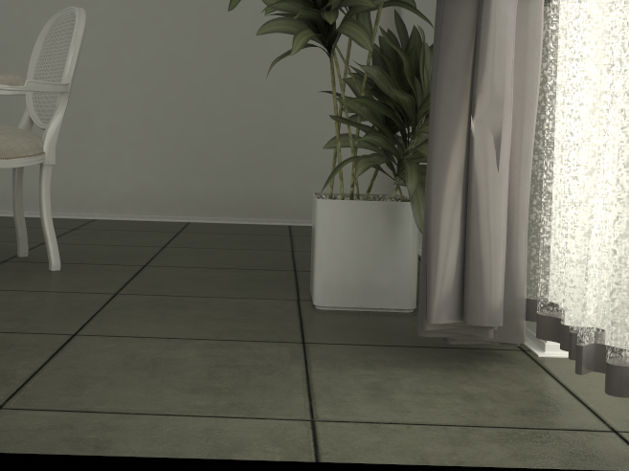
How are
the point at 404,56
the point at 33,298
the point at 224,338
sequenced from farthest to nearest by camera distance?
the point at 33,298
the point at 404,56
the point at 224,338

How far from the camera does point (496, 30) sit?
1.99 m

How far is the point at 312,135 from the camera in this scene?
5.19 meters

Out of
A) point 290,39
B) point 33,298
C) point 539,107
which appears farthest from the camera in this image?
point 290,39

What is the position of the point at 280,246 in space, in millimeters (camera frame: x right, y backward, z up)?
(-172, -4223, -54)

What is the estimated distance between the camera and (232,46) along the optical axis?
5.10m

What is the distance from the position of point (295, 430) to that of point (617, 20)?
102 centimetres

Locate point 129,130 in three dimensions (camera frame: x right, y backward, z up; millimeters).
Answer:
(-1142, -5136, 645)

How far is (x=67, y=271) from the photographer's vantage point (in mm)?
3258

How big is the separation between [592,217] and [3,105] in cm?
426

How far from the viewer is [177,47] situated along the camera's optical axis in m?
5.09

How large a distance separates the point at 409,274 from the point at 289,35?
2.77 m

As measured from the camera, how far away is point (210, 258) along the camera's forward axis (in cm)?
372

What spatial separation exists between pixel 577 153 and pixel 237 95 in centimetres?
355

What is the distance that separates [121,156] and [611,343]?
13.2ft

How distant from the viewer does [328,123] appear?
204 inches

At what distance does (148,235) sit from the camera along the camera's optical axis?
4.48 meters

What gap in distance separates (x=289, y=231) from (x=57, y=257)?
185cm

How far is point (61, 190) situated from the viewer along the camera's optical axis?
16.9 ft

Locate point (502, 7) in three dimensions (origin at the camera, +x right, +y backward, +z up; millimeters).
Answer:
(443, -1990, 539)

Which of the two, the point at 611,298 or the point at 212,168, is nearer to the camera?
the point at 611,298

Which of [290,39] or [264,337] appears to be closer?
[264,337]

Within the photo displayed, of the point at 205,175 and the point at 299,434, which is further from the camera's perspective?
the point at 205,175
